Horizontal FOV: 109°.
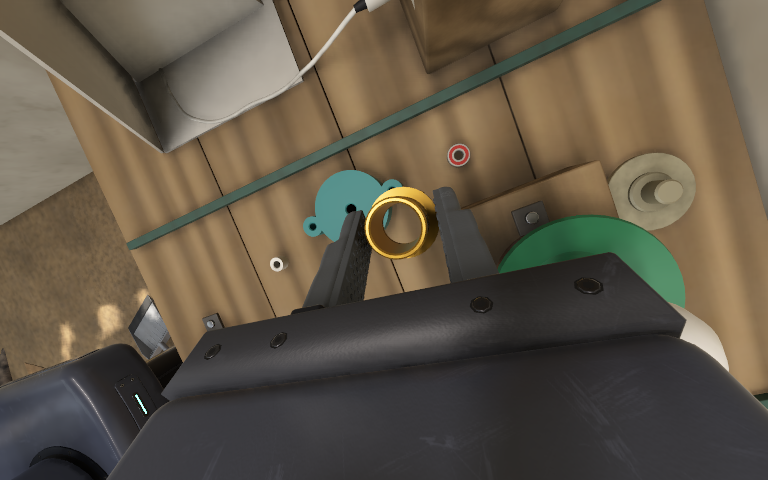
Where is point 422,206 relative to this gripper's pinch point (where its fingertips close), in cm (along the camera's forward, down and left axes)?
(-1.7, -0.3, -1.0)

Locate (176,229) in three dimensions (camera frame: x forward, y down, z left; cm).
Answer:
(33.8, -1.3, 25.5)

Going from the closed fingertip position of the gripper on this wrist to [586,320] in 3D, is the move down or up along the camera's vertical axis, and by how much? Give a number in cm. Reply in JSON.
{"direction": "down", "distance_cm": 2.8}

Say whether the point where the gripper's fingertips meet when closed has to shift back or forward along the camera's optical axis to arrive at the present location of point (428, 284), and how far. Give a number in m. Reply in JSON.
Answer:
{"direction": "forward", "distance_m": 0.140}

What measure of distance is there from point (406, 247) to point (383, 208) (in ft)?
0.075

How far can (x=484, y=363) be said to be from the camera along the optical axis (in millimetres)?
49

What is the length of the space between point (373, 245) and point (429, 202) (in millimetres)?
43

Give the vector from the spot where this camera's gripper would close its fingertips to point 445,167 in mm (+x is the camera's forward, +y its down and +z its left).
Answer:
(120, -58, -52)

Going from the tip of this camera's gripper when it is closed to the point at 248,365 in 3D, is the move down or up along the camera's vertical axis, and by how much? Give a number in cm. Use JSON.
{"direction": "down", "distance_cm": 4.4}

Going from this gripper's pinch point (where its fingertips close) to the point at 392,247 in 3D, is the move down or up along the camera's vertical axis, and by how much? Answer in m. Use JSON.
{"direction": "down", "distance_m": 0.018}

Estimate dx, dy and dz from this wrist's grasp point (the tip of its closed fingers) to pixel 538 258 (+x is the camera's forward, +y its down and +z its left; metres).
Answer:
(0.032, 0.027, -0.095)

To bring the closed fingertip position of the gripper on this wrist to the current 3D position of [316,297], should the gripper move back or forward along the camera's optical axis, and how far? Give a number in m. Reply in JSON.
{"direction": "back", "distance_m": 0.055}

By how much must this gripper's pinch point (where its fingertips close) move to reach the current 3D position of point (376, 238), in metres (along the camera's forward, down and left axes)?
(-0.021, 0.013, 0.013)

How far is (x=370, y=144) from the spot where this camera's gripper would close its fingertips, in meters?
0.157

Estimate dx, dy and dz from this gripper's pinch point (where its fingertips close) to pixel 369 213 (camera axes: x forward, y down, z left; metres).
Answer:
(-0.029, 0.002, 0.016)

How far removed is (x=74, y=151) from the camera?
3.719 ft

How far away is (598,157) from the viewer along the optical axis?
0.250 meters

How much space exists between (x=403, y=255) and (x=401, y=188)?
4.4cm

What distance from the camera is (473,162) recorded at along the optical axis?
0.270 metres

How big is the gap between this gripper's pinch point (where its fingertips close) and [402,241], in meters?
0.139
